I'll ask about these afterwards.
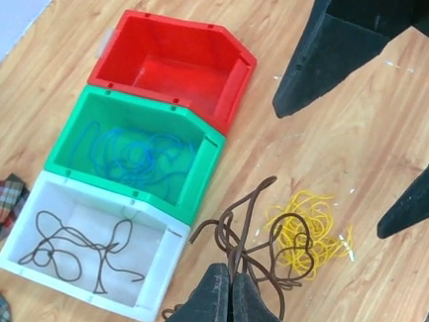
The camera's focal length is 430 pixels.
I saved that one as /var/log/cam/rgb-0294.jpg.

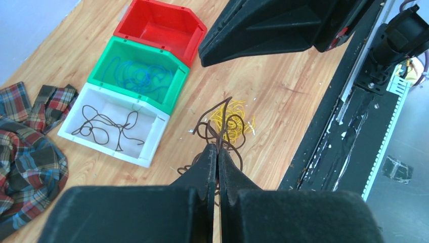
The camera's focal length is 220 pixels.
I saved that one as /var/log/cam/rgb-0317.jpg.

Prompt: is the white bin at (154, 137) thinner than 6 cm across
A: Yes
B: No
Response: B

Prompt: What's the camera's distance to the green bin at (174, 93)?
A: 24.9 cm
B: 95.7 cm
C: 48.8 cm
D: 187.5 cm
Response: C

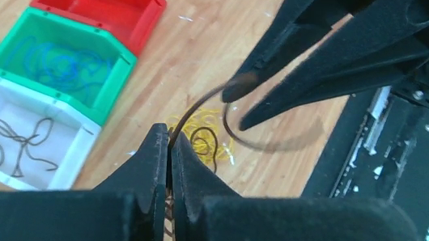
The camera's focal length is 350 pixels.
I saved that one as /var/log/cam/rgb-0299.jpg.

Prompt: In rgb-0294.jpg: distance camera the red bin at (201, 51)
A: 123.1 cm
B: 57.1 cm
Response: B

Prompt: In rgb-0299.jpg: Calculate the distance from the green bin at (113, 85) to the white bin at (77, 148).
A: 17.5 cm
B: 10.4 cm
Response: B

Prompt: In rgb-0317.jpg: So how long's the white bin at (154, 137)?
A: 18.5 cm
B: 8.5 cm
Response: A

